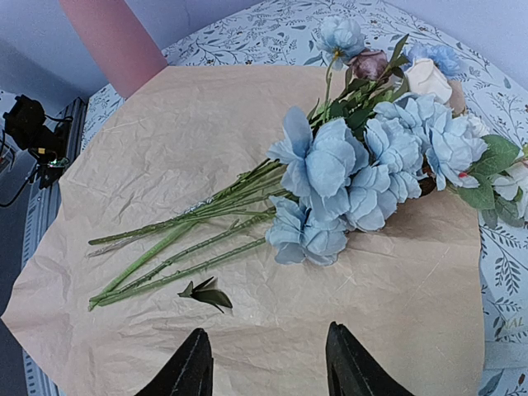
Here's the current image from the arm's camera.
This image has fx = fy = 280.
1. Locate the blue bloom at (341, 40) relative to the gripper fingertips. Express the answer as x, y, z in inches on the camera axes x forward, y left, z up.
(6.5, -3.1, 8.5)
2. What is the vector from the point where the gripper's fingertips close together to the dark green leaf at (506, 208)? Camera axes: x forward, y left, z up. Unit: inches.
(3.8, -8.6, 1.6)
